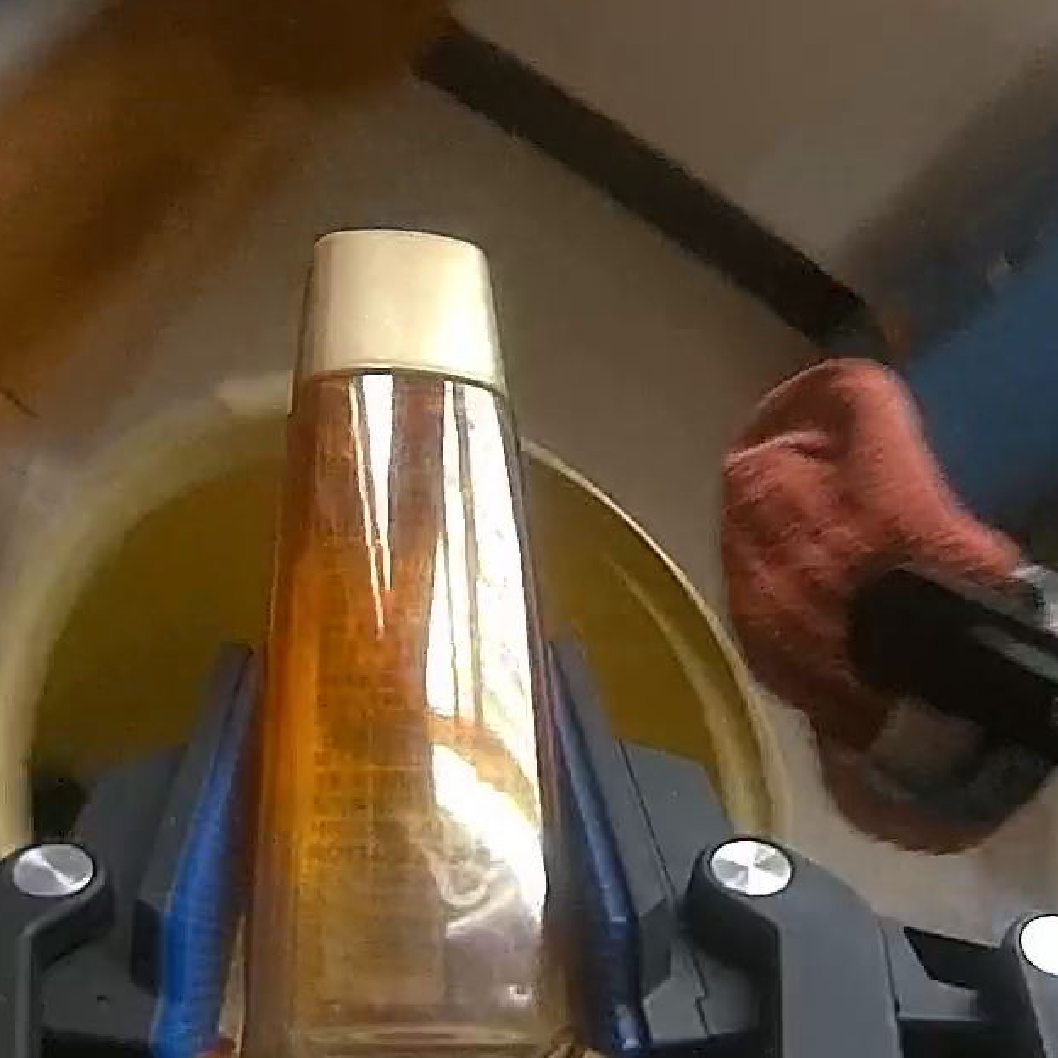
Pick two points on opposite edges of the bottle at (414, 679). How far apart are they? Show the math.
Real span ≈ 2.9 cm
Edges: (263, 679), (543, 679)
Span in the image = 543 - 263 = 280 px
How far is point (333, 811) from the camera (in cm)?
9.2
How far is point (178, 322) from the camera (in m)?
0.727
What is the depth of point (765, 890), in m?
0.074
